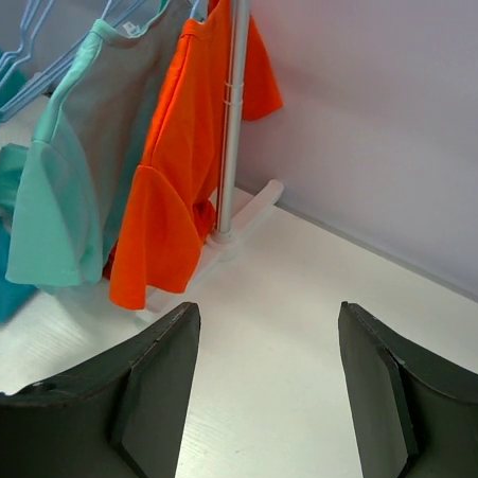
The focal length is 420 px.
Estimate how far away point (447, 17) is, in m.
0.506
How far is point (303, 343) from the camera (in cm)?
58.3
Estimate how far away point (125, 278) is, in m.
0.390
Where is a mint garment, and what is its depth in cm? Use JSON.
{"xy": [91, 131], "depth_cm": 39.5}
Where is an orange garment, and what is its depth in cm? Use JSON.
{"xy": [169, 219], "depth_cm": 39.8}
